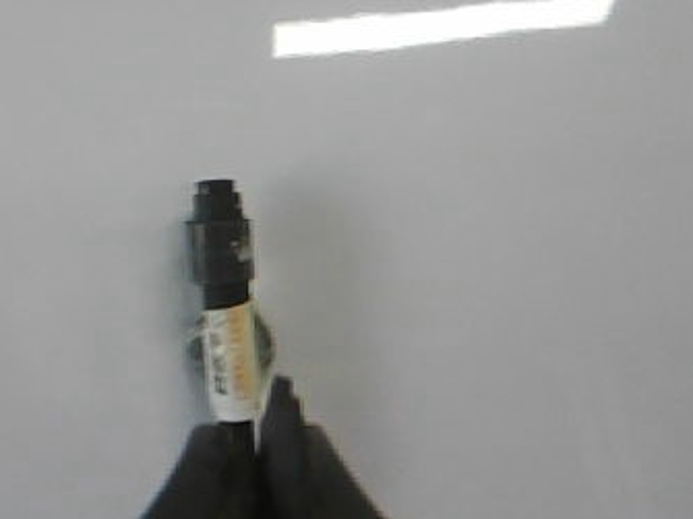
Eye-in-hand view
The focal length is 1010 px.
how far between pixel <681, 292> and pixel <272, 513>
(in metres) Number only. -> 0.296
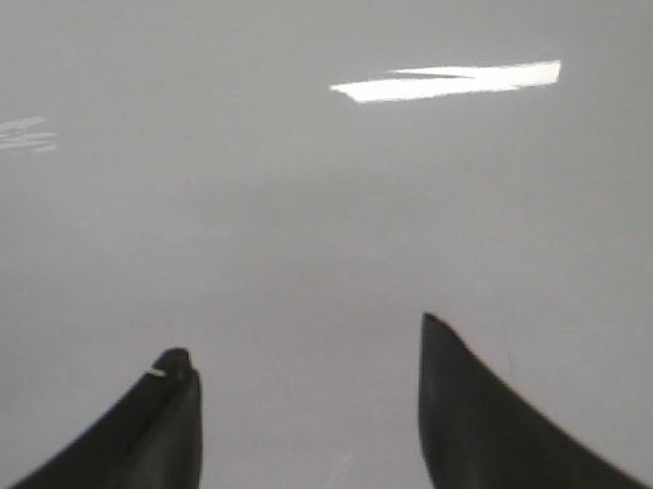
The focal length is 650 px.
how far between pixel <599, 302> and pixel <562, 395>
(in metres) Number only. -> 0.058
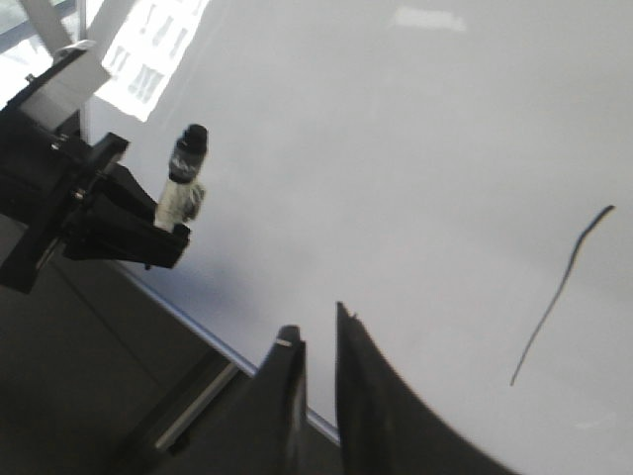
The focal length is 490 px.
how far between pixel <433, 322> and pixel <504, 133>
(in metres) Number only. -> 0.160
